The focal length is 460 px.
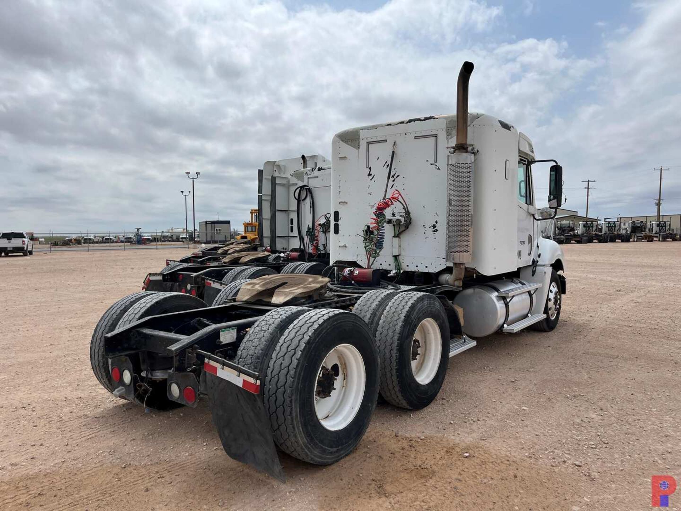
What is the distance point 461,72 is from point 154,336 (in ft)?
13.8

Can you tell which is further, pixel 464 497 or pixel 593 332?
pixel 593 332

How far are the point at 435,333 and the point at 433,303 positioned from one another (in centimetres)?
32

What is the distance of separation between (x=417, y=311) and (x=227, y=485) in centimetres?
218

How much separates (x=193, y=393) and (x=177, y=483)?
609mm

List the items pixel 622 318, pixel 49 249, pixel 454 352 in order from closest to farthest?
pixel 454 352, pixel 622 318, pixel 49 249

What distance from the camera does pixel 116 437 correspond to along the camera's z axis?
371cm

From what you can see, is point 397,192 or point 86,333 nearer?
point 397,192

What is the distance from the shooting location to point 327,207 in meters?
10.5

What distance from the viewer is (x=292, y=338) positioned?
10.0 feet

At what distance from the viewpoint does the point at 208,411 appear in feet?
14.1

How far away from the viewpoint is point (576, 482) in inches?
121

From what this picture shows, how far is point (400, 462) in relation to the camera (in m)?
3.33

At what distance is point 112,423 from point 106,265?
19856mm

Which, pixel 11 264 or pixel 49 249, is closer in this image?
pixel 11 264

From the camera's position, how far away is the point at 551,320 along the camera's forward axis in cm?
781

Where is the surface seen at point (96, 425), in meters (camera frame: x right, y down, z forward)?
(-2.09, 1.45, 3.90)

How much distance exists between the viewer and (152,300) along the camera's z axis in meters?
4.23

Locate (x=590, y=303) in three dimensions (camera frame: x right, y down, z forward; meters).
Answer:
(5.81, 1.12, 10.60)

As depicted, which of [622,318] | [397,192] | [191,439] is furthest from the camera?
[622,318]

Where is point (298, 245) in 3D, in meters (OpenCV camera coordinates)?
(-1.02, -0.24, 11.05)

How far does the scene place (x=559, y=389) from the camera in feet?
16.1

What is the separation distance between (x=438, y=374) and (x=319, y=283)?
1.50m
